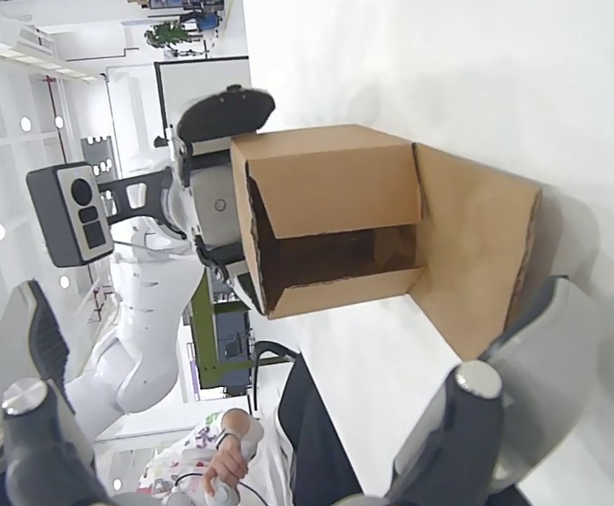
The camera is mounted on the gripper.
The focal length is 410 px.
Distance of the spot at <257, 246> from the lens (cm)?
The spot at <257, 246> sits about 19.0 centimetres away.
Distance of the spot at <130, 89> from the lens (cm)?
The spot at <130, 89> sits about 639.0 centimetres away.
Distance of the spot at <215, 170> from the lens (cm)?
The spot at <215, 170> sits about 26.9 centimetres away.
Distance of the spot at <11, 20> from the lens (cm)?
The spot at <11, 20> sits about 471.1 centimetres away.
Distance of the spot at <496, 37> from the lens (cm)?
The spot at <496, 37> sits about 13.2 centimetres away.
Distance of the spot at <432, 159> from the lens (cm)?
The spot at <432, 159> sits about 17.1 centimetres away.
